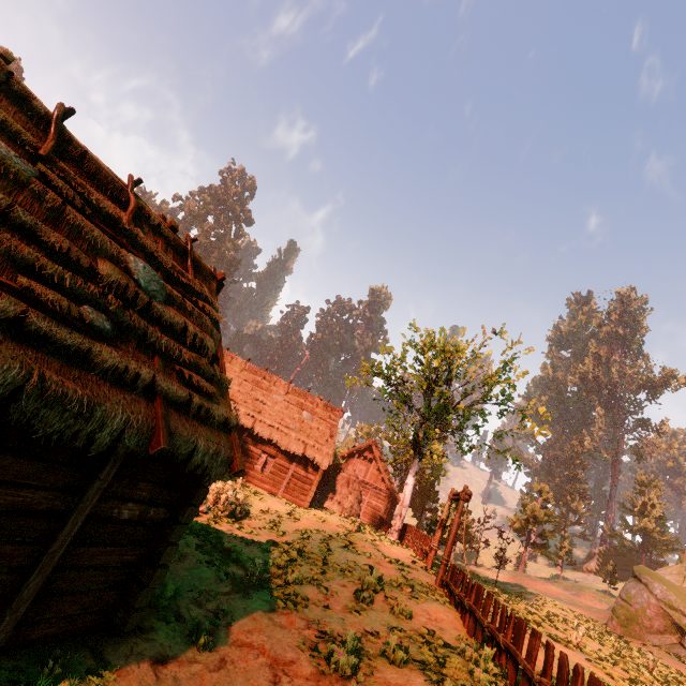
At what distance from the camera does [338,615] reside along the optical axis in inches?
366

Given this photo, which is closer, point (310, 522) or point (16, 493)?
point (16, 493)

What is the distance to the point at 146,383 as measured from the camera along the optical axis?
228 inches

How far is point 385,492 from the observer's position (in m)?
35.9

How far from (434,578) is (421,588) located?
2.52 meters

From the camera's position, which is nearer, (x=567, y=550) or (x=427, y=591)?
(x=427, y=591)

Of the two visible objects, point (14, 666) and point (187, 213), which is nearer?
point (14, 666)

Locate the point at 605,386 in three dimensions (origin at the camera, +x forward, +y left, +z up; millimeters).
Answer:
(70500, -53866, -8923)

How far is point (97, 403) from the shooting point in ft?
15.6

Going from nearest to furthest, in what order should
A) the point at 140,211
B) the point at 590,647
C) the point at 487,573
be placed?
the point at 140,211, the point at 590,647, the point at 487,573

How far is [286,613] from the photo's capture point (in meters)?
8.61

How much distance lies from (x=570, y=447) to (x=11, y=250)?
3279 inches

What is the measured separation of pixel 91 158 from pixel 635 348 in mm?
97449

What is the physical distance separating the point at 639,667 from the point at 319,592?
15.4 meters

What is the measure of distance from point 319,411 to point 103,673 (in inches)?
917

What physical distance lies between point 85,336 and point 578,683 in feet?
31.8

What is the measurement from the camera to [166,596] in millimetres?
7477

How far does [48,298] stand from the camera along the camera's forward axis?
464cm

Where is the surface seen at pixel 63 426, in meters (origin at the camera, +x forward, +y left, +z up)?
(4.52, 3.68, -1.10)

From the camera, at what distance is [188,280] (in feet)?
29.2

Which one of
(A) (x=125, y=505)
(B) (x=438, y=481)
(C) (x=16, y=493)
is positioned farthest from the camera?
(B) (x=438, y=481)

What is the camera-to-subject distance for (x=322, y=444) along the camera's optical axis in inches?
992

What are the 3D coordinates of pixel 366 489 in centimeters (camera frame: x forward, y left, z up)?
(3647, -245, -1556)
